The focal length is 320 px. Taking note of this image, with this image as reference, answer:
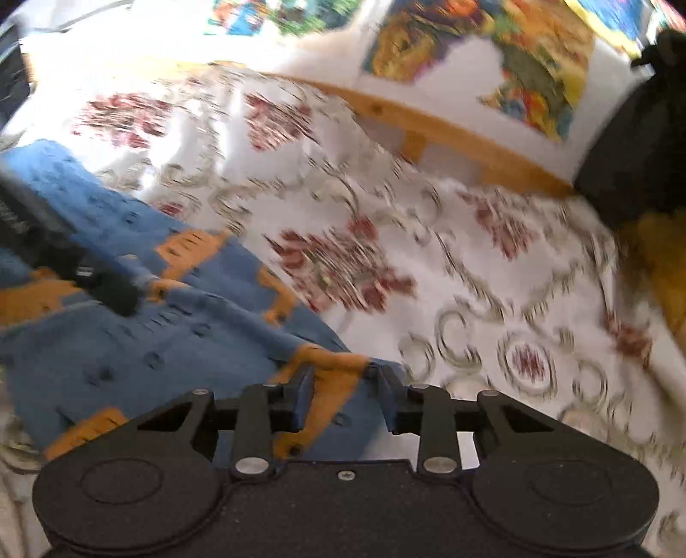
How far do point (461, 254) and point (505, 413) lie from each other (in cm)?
35.0

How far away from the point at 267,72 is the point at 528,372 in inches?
35.56

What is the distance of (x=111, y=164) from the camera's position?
286 mm

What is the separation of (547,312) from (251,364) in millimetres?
334

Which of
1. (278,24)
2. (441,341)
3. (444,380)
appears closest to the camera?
(444,380)

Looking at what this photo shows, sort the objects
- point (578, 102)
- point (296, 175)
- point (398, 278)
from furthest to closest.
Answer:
point (578, 102)
point (296, 175)
point (398, 278)

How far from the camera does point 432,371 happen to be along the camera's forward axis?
227 mm

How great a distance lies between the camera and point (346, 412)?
144 mm

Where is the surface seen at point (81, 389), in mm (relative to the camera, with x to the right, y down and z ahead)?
(-127, 44, 109)

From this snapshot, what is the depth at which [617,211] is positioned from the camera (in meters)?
0.353

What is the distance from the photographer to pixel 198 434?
0.067 meters

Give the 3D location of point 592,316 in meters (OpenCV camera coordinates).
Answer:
(0.297, 0.024, 0.305)

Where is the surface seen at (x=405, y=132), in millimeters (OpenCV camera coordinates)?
(132, -370, 649)

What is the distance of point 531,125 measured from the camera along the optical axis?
601 millimetres

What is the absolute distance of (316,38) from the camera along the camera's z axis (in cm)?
63.5

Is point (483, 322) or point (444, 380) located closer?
point (444, 380)

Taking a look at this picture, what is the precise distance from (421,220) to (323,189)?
140mm

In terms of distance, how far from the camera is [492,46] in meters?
0.537

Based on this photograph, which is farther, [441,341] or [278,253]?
[278,253]

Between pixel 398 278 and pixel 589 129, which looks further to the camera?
pixel 589 129

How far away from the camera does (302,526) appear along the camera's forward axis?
0.137 ft

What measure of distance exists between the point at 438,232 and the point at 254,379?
0.330 m

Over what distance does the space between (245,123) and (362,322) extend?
0.389 meters
